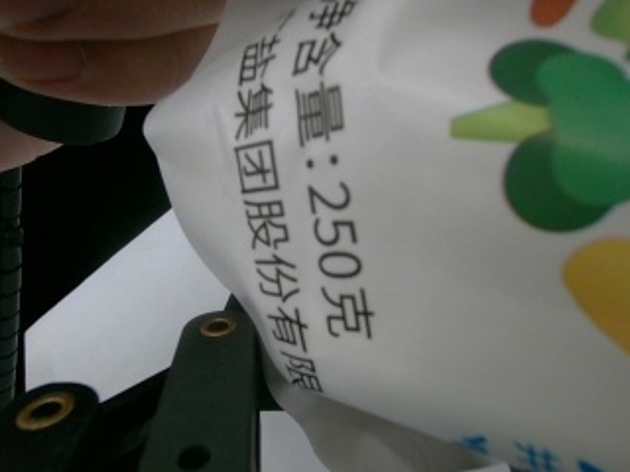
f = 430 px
Which of these is closer to the viewer: the point at (251, 231) or the point at (128, 349)? Answer: the point at (251, 231)
What's the distance to the point at (251, 370) from the camera position? Answer: 7.5 centimeters
What depth would a depth sensor at the camera report for the point at (300, 126)? Answer: 6.2 centimeters
Camera distance of the point at (302, 282)? Answer: 6.9 centimeters
